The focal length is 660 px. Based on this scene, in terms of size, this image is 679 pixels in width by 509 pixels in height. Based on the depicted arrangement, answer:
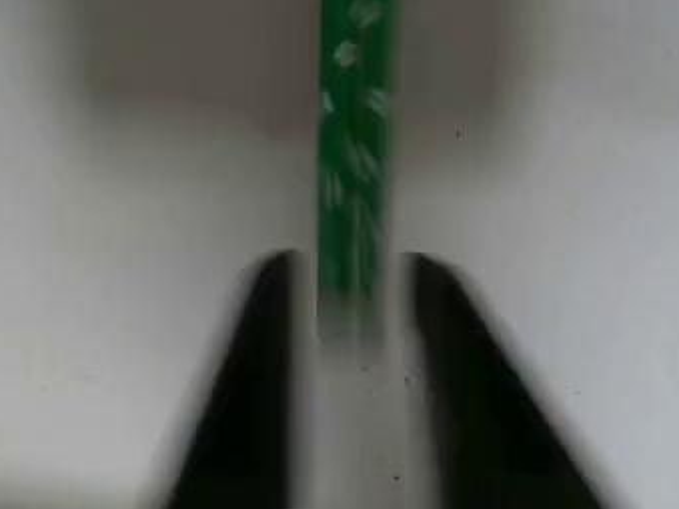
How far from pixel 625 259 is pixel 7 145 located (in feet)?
0.504

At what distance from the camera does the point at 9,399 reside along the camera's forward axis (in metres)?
0.178

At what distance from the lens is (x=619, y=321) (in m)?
0.177

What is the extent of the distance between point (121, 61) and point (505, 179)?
0.301 feet

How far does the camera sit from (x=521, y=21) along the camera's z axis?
0.145m

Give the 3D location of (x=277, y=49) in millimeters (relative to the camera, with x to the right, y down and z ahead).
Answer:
(-14, -44, 144)

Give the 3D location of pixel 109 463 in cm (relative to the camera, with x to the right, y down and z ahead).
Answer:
(-6.9, 6.2, 18.8)

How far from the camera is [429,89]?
0.490 feet

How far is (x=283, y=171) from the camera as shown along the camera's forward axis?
155mm

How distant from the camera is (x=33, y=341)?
0.560ft

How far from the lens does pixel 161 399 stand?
7.08 inches

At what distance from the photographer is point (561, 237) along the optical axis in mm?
166

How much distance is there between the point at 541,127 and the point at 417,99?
3.0 centimetres

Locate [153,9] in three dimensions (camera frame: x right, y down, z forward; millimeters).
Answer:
(-40, -52, 140)

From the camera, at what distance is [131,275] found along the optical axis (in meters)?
0.165

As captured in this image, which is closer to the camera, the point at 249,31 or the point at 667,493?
the point at 249,31

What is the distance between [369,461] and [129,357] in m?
0.074

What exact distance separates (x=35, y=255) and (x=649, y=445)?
0.179 m
